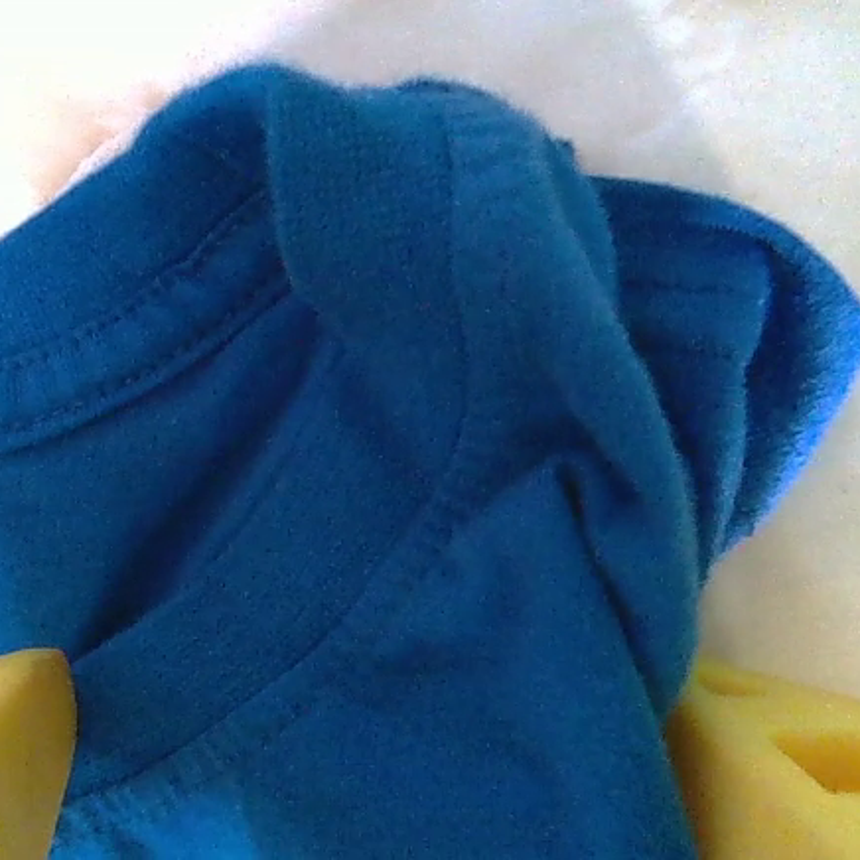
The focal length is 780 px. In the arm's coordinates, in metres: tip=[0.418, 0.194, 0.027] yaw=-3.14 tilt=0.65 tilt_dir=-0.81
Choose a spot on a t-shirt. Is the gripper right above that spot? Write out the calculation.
T-shirt: pixel (359, 425)
Spot straight below the gripper: (340, 688)
Offset right in the image: about 0.006 m
Offset up in the image: about 0.032 m
Image right, in the arm's axes = (cos(yaw), sin(yaw)) = (cos(-3.14), sin(-3.14)) = (-1.000, -0.002)
Image up, in the arm's axes = (-sin(yaw), cos(yaw)) = (0.002, -1.000)
Move = offset right * image right + offset up * image up = 0.006 * (-1.000, -0.002) + 0.032 * (0.002, -1.000) = (-0.006, -0.032) m
Target = tip + move = (0.418, 0.194) + (-0.006, -0.032) = (0.412, 0.162) m
Length of the move = sqrt((-0.006)^2 + (-0.032)^2) = 0.033 m
Lined up (within 0.02 m)? 0.033 >= 0.02, so no
